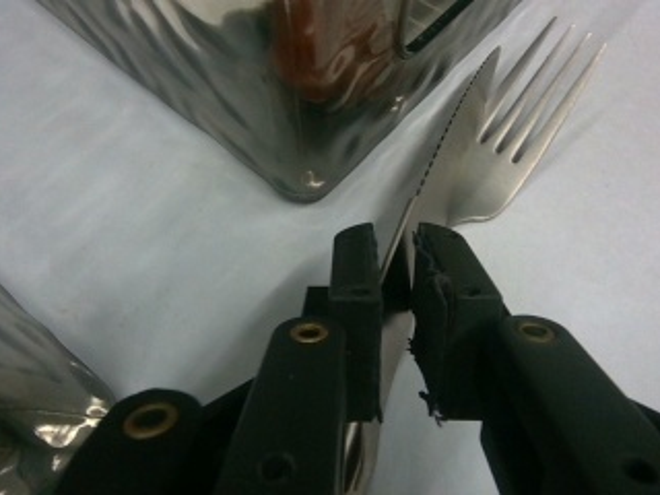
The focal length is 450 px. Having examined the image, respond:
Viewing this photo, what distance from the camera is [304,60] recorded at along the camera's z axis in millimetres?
83

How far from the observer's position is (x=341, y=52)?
8.6 centimetres

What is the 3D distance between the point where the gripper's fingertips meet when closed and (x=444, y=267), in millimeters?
32

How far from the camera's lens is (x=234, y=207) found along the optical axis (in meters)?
0.130

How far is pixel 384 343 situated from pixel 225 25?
6.8 cm

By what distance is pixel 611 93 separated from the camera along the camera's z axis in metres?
0.147

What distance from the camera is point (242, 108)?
105 mm

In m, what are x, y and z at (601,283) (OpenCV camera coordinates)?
(0.075, 0.010, 0.120)

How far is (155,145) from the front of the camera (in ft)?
0.455

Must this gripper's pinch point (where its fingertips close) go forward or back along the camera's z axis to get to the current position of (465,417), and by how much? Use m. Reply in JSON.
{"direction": "back", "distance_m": 0.036}

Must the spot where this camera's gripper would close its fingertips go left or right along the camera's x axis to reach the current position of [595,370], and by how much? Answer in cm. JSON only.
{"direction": "right", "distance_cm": 2.1}

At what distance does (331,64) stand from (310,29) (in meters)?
0.012

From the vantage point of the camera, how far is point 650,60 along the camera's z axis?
6.03 inches

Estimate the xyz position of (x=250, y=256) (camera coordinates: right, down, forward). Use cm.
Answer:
(-2.2, 0.3, 12.4)

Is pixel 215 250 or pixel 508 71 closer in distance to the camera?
pixel 215 250

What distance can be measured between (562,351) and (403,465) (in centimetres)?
5.6

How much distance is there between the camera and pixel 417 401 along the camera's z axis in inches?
4.22

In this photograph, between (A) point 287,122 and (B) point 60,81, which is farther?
(B) point 60,81

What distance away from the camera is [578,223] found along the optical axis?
12.8cm

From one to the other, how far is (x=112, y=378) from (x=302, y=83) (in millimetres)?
83

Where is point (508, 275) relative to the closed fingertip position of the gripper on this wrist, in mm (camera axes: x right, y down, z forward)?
(34, 0, 8)

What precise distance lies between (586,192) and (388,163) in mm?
61

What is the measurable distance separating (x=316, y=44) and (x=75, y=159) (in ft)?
0.308

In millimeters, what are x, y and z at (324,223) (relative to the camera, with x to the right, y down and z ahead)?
(-1, -7, 128)

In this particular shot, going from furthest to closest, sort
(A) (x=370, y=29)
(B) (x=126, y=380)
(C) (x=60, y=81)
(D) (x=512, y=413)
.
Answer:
(C) (x=60, y=81)
(B) (x=126, y=380)
(A) (x=370, y=29)
(D) (x=512, y=413)

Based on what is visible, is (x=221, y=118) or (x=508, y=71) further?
(x=508, y=71)

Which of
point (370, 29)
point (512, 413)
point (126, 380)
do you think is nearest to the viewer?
point (512, 413)
